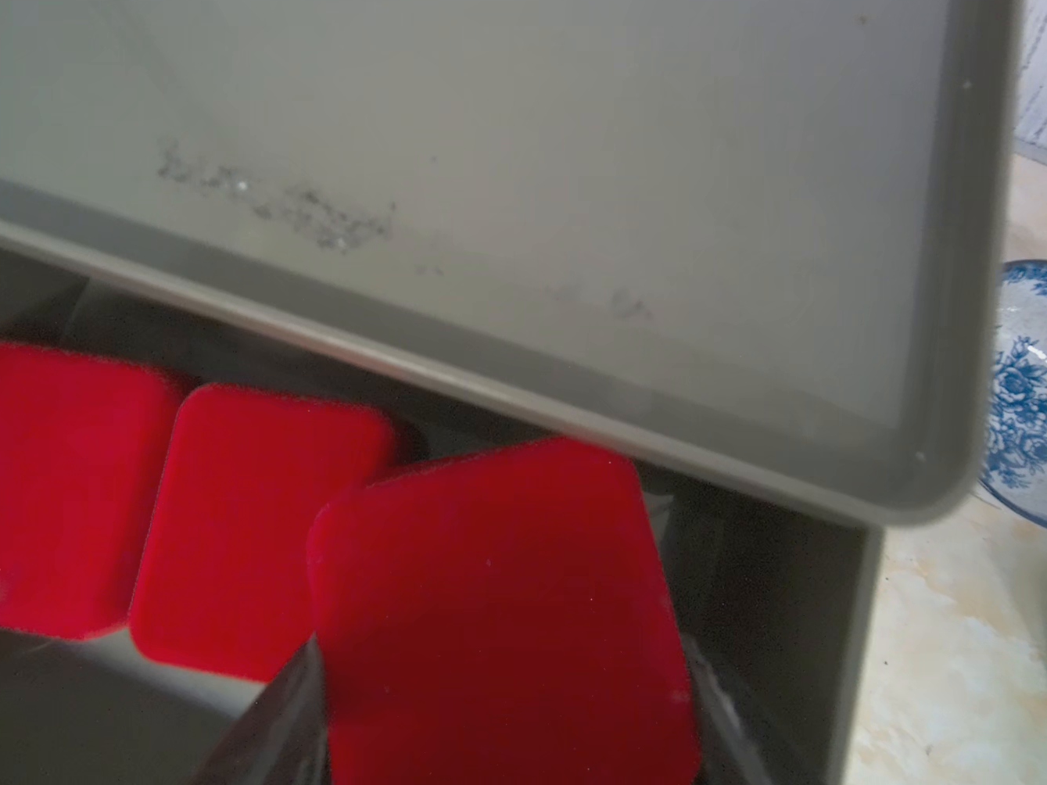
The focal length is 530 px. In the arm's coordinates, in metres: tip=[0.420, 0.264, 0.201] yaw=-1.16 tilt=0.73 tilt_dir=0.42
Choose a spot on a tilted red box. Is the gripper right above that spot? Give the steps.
Tilted red box: at (495, 581)
Spot straight below the gripper: (508, 647)
Error right in the picture ≈ -0.002 m
Error up in the picture ≈ 0.014 m
Picture right, in the arm's axes = (cos(yaw), sin(yaw)) = (cos(-1.16), sin(-1.16)) = (0.399, -0.917)
Picture up, in the arm's axes = (-sin(yaw), cos(yaw)) = (0.917, 0.399)
Move = error right × picture right + error up × picture up = -0.002 × (0.399, -0.917) + 0.014 × (0.917, 0.399) = (0.012, 0.007) m
Target = tip + move = (0.420, 0.264) + (0.012, 0.007) = (0.432, 0.271) m
Distance to move = √(0.012² + 0.007²) = 0.014 m
Lined up (within 0.02 m)? 0.014 < 0.02, so yes
